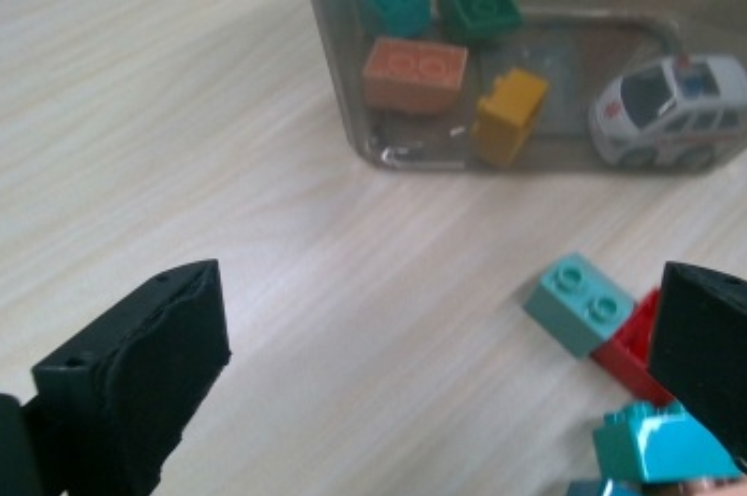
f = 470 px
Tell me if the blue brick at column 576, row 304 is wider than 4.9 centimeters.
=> No.
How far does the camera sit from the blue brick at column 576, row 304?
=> 17.3 centimeters or so.
